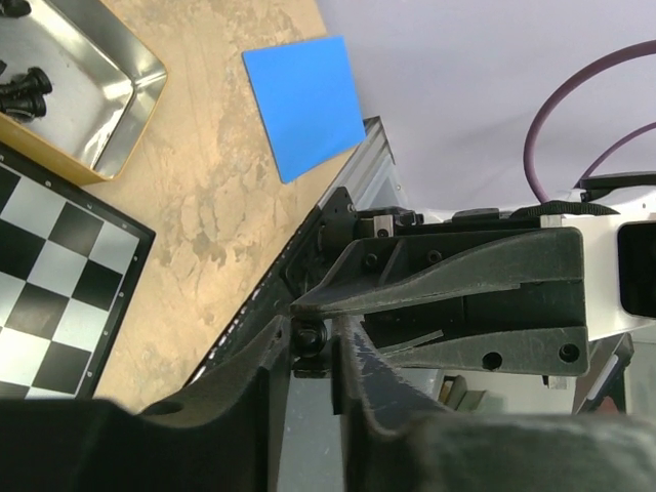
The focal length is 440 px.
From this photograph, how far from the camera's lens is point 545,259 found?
0.582 ft

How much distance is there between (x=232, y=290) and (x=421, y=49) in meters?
0.479

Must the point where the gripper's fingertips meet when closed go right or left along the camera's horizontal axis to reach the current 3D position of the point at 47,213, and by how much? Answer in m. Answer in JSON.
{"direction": "left", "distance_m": 0.193}

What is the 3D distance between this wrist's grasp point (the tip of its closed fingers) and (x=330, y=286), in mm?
33

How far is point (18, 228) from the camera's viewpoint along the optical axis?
29.6cm

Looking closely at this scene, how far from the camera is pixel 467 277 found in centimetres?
17.3

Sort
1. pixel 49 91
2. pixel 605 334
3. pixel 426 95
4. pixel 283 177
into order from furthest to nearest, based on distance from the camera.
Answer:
pixel 426 95 → pixel 283 177 → pixel 49 91 → pixel 605 334

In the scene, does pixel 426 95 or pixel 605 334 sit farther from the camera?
pixel 426 95

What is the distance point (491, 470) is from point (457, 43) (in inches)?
28.64

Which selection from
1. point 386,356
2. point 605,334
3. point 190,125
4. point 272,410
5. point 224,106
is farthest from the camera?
point 224,106

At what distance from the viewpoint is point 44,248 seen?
0.309 metres

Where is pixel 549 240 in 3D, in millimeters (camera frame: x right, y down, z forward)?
(91, -2, 177)

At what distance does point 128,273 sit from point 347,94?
45.7 centimetres

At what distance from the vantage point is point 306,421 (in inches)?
22.37

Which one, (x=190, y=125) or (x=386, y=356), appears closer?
(x=386, y=356)

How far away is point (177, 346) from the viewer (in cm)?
41.8

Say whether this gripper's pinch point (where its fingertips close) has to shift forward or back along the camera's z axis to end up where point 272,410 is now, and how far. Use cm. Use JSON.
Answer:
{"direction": "back", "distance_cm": 6.5}

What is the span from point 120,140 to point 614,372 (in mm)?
684

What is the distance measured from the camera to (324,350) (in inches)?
5.91

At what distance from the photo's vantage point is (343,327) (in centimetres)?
12.7

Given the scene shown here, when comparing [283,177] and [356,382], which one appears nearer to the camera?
[356,382]

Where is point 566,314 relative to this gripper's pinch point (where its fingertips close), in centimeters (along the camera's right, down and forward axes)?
(10.3, 0.2, 3.3)

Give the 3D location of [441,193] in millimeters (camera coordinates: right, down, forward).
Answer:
(217, -101, 837)

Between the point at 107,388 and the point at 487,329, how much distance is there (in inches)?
12.26

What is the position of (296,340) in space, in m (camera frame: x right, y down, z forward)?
(-0.010, 0.032, 0.148)

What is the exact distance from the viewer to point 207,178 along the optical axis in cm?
46.0

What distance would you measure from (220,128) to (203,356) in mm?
239
